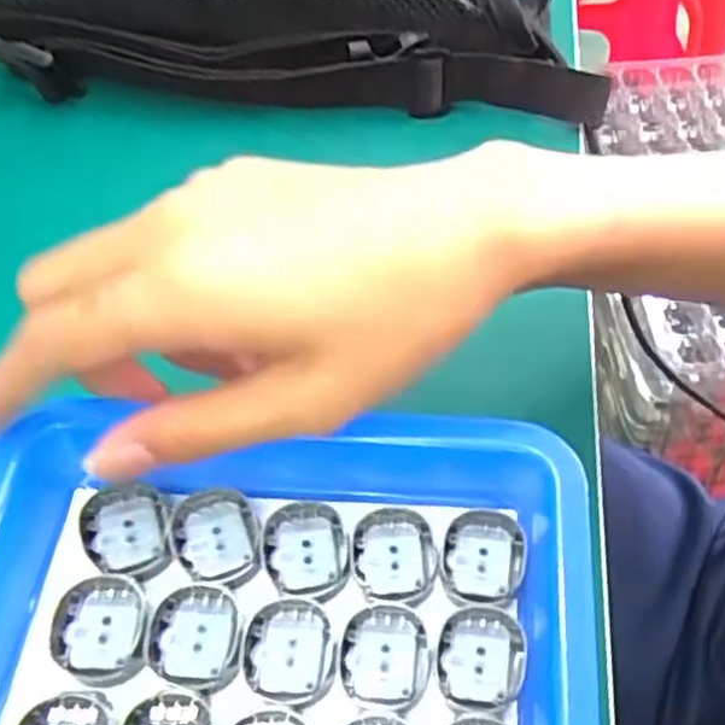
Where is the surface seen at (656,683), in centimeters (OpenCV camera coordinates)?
(13.3, 14.6, 35.7)

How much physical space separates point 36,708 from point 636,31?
145.8 cm

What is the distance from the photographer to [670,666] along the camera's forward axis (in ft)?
1.165

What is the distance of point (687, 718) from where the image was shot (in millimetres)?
343

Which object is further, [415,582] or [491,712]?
[415,582]

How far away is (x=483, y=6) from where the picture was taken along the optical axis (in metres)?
0.386

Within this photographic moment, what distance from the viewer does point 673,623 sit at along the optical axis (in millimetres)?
358

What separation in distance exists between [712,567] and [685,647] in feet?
0.124

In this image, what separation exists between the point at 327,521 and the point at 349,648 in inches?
1.56

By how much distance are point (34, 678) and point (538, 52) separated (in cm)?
33.9

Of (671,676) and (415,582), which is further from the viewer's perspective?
(671,676)

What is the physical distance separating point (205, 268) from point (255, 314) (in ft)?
0.055

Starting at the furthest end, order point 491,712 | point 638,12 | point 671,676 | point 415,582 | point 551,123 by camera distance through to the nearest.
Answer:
point 638,12 → point 551,123 → point 671,676 → point 415,582 → point 491,712

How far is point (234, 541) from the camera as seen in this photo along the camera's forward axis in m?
0.252

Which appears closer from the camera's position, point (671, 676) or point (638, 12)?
point (671, 676)

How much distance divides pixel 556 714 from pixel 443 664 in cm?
3.5

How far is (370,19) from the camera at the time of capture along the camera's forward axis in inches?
15.77

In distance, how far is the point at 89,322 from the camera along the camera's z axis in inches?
8.81

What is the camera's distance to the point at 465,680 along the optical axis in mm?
223

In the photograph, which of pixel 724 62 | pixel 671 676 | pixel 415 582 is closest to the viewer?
pixel 415 582

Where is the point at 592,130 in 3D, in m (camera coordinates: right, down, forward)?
(0.111, -0.111, 0.393)

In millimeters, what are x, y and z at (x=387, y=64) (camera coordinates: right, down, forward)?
(13, -137, 392)

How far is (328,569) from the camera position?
0.245 metres
